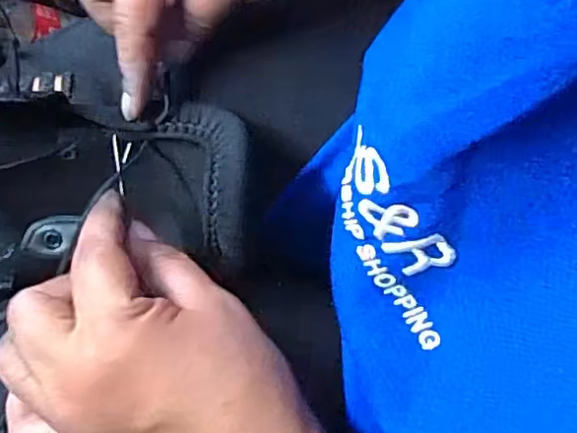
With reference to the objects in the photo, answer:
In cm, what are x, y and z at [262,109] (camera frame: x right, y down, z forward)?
(-1.3, -5.3, 29.7)

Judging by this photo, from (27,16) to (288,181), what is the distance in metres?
0.481

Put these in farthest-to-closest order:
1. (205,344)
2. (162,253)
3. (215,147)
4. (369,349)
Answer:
(215,147)
(162,253)
(205,344)
(369,349)

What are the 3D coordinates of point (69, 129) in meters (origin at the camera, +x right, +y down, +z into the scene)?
(-0.101, -0.040, 0.274)

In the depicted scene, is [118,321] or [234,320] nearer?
[118,321]

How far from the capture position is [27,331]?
218 mm

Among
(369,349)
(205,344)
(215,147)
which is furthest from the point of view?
(215,147)

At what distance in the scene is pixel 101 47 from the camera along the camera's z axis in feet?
0.988

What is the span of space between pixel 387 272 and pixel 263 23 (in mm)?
180

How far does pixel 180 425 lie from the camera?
20.6 centimetres

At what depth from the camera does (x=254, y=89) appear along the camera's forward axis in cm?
29.7

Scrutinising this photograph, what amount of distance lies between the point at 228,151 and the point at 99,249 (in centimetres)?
8.1

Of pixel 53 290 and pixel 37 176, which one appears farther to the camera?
pixel 37 176

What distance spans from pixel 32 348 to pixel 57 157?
0.098 metres

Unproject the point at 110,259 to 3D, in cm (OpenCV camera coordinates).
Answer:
(-6.6, 1.6, 22.3)

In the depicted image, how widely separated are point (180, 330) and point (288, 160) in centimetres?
11.5

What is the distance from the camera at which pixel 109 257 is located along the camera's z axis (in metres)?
0.223

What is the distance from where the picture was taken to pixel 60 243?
0.963 ft

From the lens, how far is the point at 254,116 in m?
0.297

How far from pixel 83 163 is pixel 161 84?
54 millimetres

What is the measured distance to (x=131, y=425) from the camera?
205 millimetres

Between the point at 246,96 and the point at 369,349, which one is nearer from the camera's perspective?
the point at 369,349

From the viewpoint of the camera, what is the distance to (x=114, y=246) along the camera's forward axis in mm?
230
